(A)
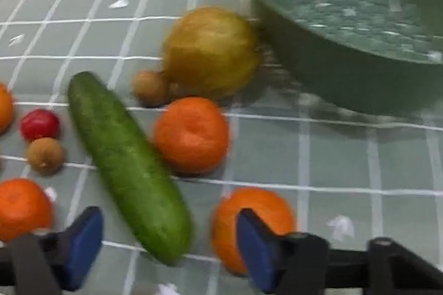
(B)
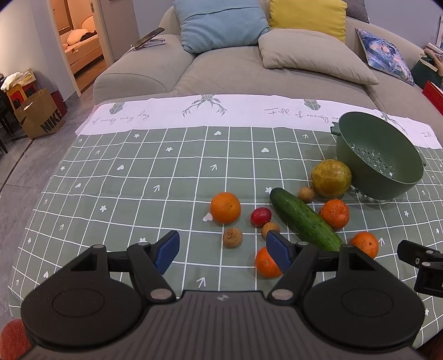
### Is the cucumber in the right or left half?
right

